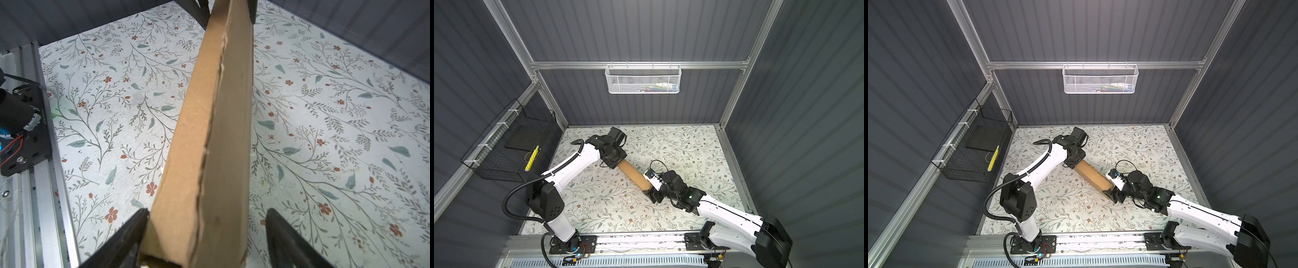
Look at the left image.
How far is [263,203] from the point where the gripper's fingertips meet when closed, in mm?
169

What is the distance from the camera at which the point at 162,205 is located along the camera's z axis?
85 millimetres

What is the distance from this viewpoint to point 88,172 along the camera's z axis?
0.845 ft

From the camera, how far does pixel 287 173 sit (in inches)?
9.81

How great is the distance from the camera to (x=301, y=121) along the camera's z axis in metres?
0.295

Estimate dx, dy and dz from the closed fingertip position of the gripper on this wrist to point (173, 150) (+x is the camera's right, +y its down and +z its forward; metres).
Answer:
(-0.021, -0.038, 0.005)

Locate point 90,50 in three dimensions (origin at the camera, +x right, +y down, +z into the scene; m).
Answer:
(-0.322, -0.208, 0.419)

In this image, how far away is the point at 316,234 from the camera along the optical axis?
0.209 meters

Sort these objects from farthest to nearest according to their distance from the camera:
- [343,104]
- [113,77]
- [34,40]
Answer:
[34,40]
[113,77]
[343,104]

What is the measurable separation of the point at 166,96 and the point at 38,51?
0.419 m

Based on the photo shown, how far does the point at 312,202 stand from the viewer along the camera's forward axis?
22.8 centimetres

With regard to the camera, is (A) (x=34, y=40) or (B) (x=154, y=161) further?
(A) (x=34, y=40)

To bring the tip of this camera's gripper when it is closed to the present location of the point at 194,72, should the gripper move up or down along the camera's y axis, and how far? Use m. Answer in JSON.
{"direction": "up", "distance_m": 0.092}

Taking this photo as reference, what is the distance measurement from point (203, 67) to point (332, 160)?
0.908 ft

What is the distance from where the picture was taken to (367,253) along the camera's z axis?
0.198 m

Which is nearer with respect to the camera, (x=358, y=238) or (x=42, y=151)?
(x=358, y=238)

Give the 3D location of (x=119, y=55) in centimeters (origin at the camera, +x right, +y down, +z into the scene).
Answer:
(-23.5, -19.0, 40.6)

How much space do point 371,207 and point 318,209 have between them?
0.254 feet

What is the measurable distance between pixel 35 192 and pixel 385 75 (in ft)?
2.396

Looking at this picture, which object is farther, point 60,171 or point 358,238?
point 60,171

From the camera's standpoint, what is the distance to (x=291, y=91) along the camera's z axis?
1.092ft

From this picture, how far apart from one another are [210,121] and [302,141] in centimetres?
25.2

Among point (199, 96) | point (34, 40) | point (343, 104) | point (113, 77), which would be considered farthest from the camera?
point (34, 40)

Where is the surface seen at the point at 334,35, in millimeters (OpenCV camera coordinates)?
(363, -252, 428)

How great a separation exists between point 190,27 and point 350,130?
471 mm

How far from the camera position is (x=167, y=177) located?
0.092 m

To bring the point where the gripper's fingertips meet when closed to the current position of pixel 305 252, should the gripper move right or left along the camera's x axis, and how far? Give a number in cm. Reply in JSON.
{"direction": "right", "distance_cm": 4.1}
